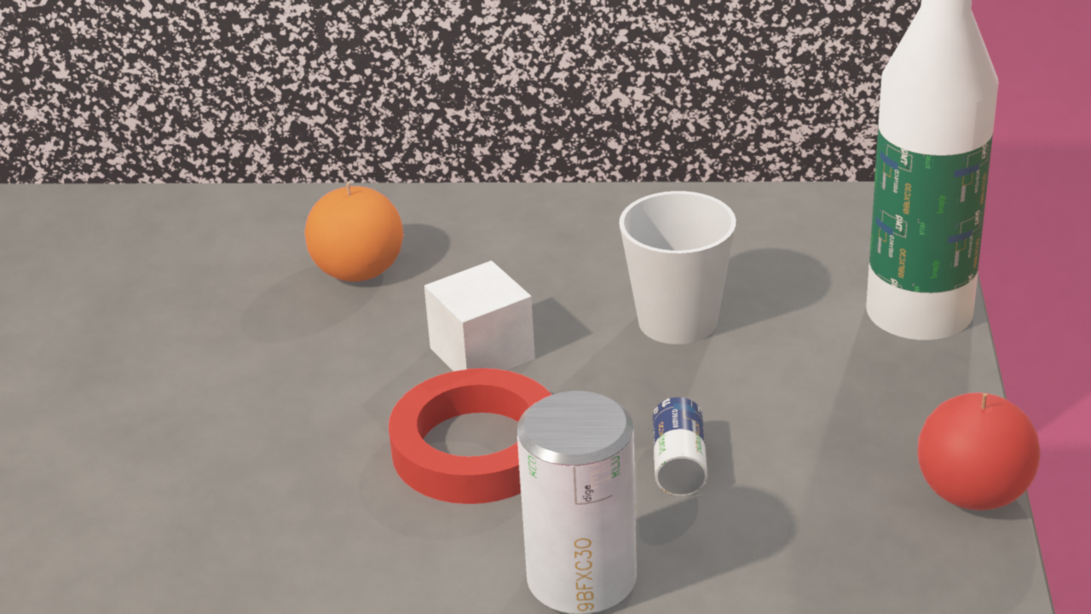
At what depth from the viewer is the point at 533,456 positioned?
40.11 inches

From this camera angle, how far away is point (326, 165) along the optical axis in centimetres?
186.3

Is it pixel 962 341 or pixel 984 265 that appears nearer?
pixel 962 341

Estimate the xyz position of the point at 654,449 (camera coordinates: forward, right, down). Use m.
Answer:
(1.174, 0.070, 0.092)

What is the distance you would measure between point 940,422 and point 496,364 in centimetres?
31.8

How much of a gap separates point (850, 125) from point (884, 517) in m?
0.732

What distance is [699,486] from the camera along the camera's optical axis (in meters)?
1.158

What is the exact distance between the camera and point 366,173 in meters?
1.865

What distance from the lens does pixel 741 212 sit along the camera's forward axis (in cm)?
143.9

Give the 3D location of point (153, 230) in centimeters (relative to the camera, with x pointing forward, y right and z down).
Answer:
(145.6, -31.2, -6.1)

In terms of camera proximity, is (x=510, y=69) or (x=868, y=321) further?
(x=510, y=69)

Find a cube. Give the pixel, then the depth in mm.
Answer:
(480,320), 1245 mm

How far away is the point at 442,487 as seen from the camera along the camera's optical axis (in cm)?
116.2

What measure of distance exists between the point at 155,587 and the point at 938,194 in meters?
0.568

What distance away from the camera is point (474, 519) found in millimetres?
1153

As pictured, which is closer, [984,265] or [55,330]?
[55,330]

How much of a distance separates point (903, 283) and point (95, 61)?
91.2 cm

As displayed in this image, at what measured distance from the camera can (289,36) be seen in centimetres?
178.2
